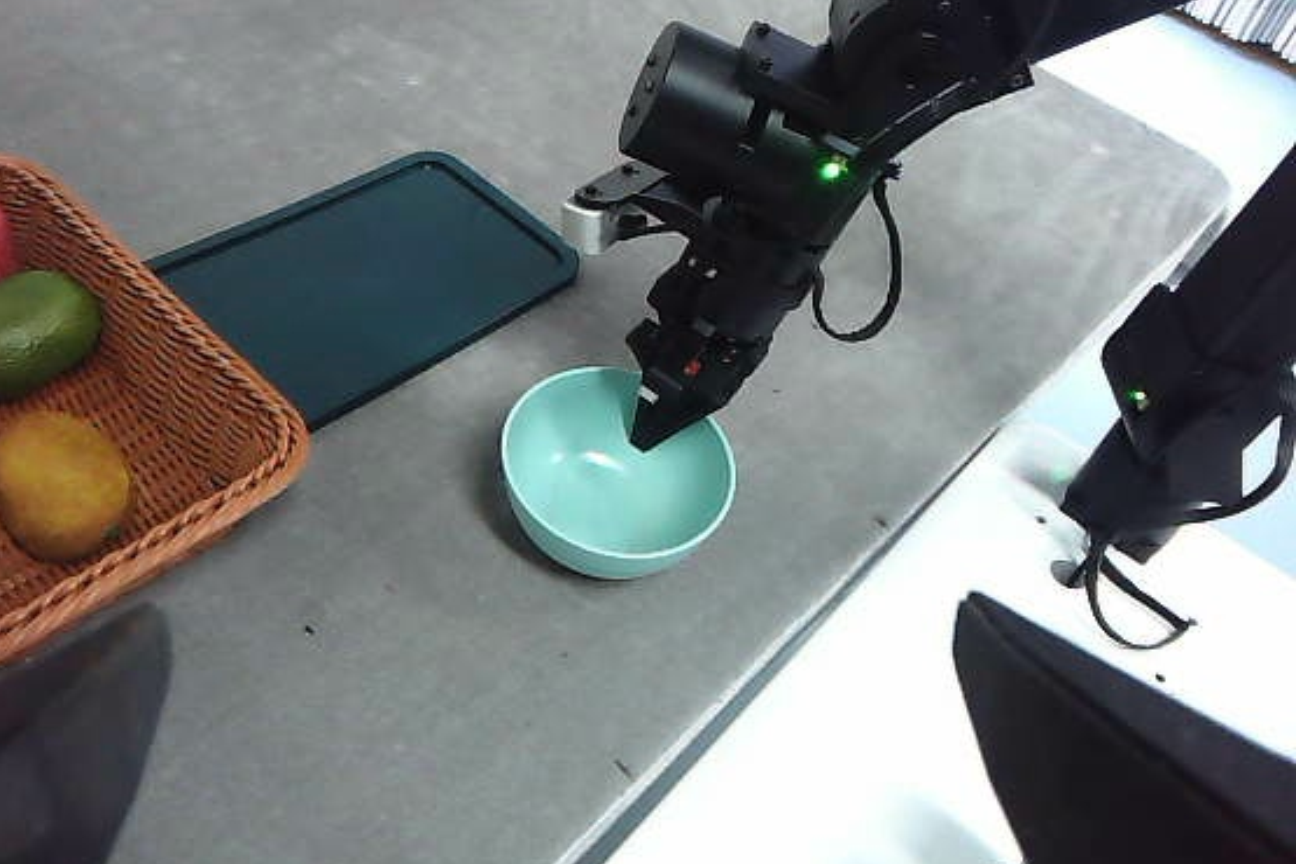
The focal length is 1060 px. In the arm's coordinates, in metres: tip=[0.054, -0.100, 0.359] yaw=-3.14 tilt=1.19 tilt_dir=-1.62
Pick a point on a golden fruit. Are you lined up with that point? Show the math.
Golden fruit: at (54, 479)
Going straight down, the gripper lands: below the image
Error right in the image: about -0.196 m
Error up in the image: about 0.242 m
Image right, in the arm's axes = (cos(yaw), sin(yaw)) = (cos(-3.14), sin(-3.14)) = (-1.000, -0.002)
Image up, in the arm's axes = (-sin(yaw), cos(yaw)) = (0.002, -1.000)
Move = error right * image right + error up * image up = -0.196 * (-1.000, -0.002) + 0.242 * (0.002, -1.000) = (0.196, -0.242) m
Goal = tip + move = (0.054, -0.100) + (0.196, -0.242) = (0.250, -0.342) m
Length of the move = sqrt(0.196^2 + (-0.242)^2) = 0.311 m
Lined up (within 0.02 m)? 0.311 >= 0.02, so no
